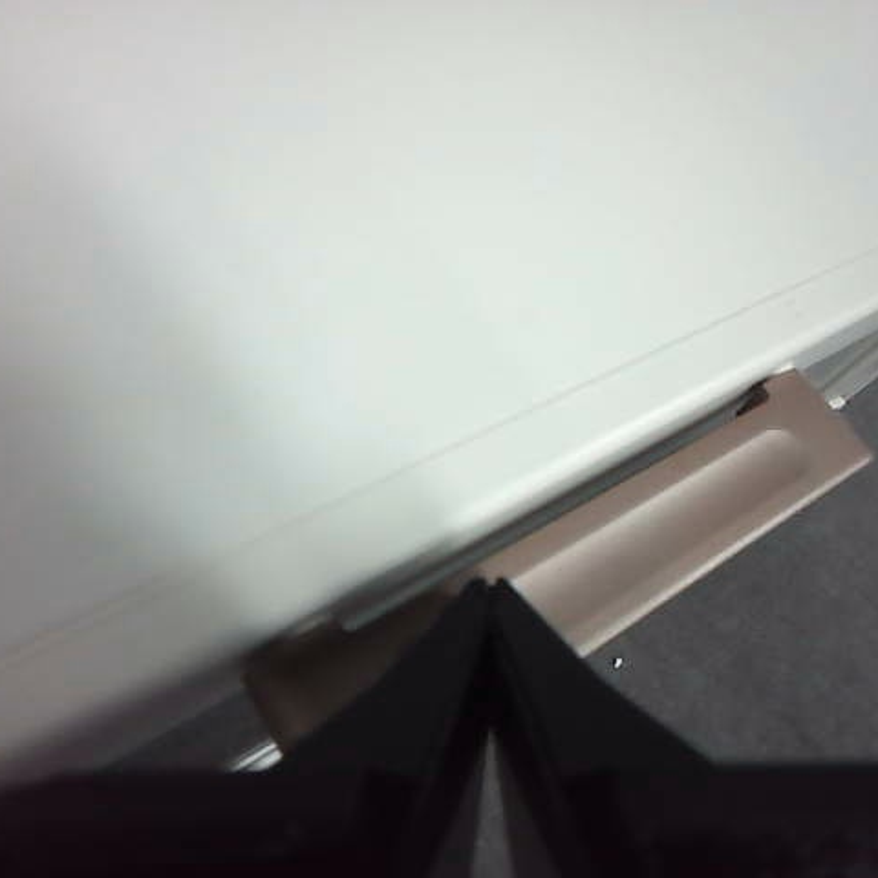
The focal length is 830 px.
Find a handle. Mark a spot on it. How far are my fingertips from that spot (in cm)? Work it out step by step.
Where the fingertips would meet: at (494, 639), depth ≈ 12.3 cm
Handle: at (694, 514), depth ≈ 15.9 cm
Forward = object depth - fingertip depth = 15.9 - 12.3 = 3.6 cm
Right of the fingertips ≈ 3.8 cm
Down from the fingertips ≈ -1.5 cm
Distance = √(forward² + right² + down²) = √(3.6² + 3.8² + (-1.5)²) = 5.4 cm
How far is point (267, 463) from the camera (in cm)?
12.2
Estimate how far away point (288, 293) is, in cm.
13.5
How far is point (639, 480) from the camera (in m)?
0.158
